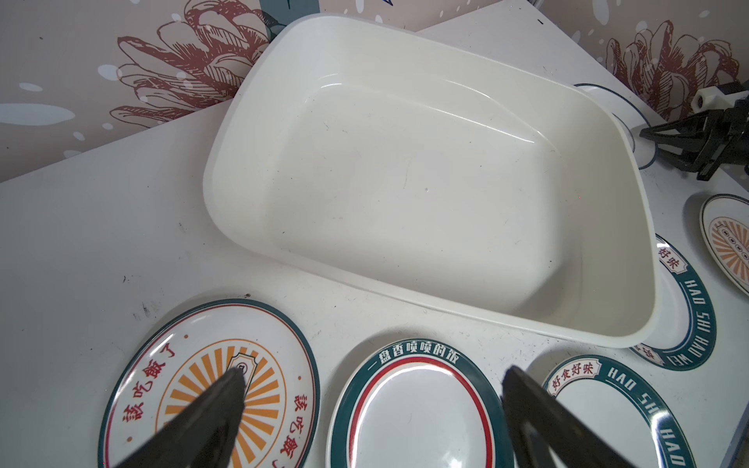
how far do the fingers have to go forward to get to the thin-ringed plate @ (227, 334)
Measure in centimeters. Approximately 13.5cm.
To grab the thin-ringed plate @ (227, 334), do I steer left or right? Should be left.
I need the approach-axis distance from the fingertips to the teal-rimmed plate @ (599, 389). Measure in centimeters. 13.0cm in the pointing direction.
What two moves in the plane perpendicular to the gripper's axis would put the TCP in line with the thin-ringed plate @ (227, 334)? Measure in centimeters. Shift 14.5cm to the left and 12.2cm down.
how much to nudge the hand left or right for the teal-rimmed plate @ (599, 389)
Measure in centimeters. Around 26.5cm to the right.
